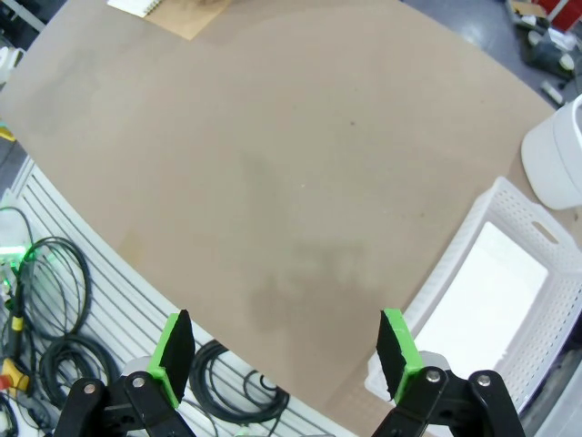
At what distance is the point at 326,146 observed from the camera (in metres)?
0.43

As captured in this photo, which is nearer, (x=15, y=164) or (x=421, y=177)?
(x=421, y=177)

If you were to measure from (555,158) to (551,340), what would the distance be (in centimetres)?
24.2

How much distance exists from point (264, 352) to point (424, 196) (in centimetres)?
29.4

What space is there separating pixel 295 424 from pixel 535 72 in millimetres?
1892

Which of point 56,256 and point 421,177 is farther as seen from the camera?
point 56,256

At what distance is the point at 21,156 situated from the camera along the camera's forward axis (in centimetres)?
64.8

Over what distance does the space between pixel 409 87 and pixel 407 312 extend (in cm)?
31.1

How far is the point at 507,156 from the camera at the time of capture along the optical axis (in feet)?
1.33

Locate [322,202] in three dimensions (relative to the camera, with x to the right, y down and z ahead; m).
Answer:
(0.039, -0.030, 0.424)

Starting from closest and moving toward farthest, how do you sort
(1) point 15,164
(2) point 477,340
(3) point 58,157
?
1. (2) point 477,340
2. (3) point 58,157
3. (1) point 15,164

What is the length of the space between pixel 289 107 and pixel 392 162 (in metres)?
0.16

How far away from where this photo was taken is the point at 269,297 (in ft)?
1.37

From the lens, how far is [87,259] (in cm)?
60.1

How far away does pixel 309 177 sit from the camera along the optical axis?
429 millimetres

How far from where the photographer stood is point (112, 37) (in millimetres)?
493

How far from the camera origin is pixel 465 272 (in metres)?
0.40

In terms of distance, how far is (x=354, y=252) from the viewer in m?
0.41

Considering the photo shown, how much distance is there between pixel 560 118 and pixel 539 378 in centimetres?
34.1

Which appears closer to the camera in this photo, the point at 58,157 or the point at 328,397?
the point at 328,397

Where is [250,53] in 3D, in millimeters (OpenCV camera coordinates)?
(-63, -264, 457)

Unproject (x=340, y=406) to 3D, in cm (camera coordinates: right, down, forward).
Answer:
(6.5, 24.0, 39.3)

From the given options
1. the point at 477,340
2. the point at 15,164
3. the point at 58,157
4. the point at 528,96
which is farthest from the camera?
the point at 15,164
